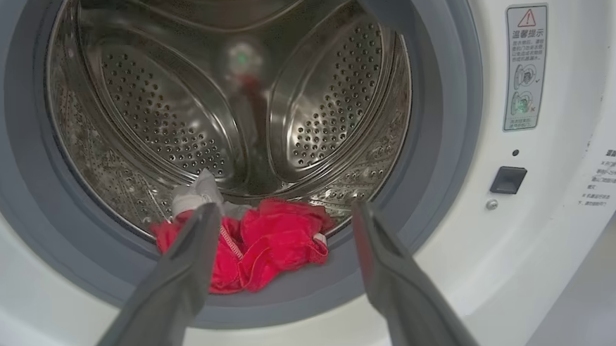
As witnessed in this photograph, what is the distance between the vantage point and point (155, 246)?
1.040ft

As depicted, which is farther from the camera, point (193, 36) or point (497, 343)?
point (193, 36)

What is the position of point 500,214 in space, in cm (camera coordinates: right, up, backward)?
(14.5, -3.1, -26.7)

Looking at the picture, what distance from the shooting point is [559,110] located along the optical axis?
0.748 ft

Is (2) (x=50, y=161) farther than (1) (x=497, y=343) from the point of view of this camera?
No

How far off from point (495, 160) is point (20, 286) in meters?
0.35

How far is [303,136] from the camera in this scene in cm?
56.6

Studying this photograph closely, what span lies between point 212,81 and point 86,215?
1.026 ft

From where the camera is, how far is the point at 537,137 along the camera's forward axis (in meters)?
0.24

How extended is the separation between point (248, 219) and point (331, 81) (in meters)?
0.27

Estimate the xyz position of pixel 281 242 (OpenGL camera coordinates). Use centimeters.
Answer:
(-2.3, -6.2, -30.3)

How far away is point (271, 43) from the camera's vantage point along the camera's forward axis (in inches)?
19.56

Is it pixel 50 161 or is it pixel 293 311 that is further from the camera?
pixel 293 311

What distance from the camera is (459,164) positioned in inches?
9.37

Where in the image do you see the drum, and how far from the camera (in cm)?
(229,51), 50.2 cm

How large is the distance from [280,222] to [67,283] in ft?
0.58

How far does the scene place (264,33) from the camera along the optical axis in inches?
19.23

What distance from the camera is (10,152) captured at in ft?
0.62
